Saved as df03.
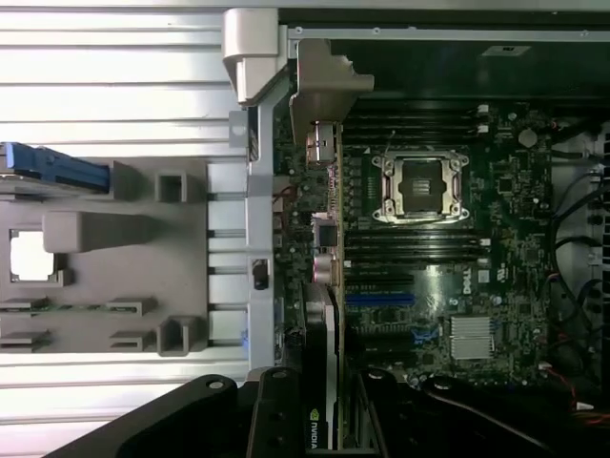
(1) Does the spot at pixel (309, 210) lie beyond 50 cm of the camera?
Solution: nope
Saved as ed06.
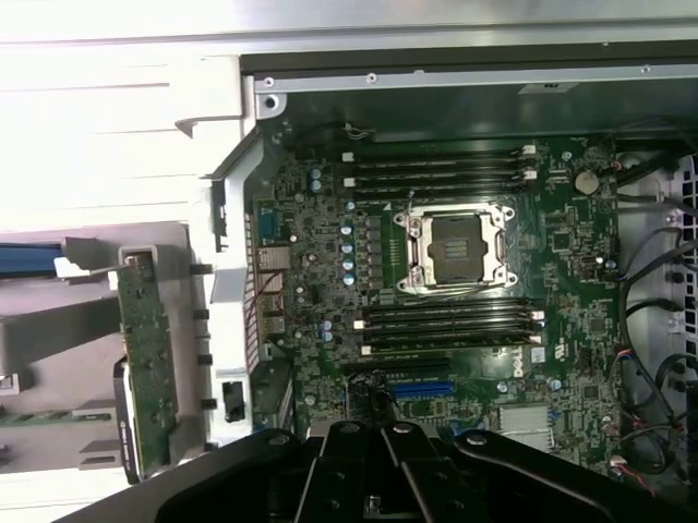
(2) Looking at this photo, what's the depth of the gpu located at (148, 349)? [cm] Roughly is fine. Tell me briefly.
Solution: 32 cm or so.
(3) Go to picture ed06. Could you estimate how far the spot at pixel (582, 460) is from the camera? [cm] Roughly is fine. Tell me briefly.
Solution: Depth: 38 cm.
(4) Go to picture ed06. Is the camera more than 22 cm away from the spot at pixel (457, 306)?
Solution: yep
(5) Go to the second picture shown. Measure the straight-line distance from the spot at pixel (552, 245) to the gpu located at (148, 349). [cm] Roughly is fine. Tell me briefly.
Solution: Straight line: 34 cm.
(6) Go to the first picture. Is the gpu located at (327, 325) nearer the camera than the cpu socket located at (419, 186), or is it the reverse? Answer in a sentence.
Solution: It looks like the gpu is nearer.
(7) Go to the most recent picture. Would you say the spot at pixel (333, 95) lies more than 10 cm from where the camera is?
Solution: yep
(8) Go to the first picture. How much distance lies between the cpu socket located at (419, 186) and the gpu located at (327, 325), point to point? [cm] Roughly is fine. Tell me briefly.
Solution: Roughly 29 cm.
